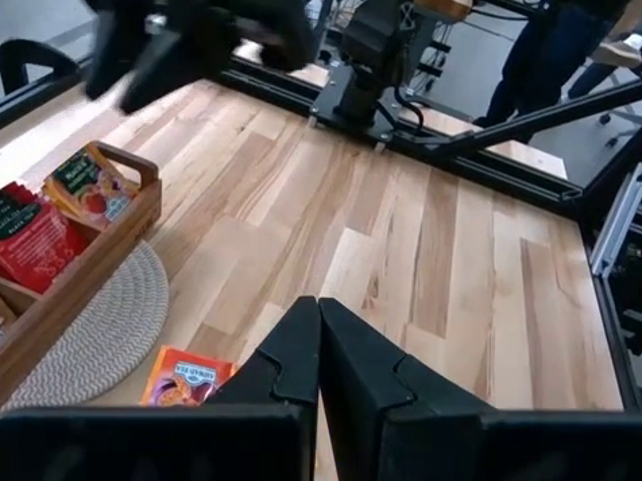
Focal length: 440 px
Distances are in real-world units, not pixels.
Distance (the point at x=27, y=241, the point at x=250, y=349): 19.5 cm
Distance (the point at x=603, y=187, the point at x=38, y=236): 67.8 cm
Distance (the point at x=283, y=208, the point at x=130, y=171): 18.0 cm
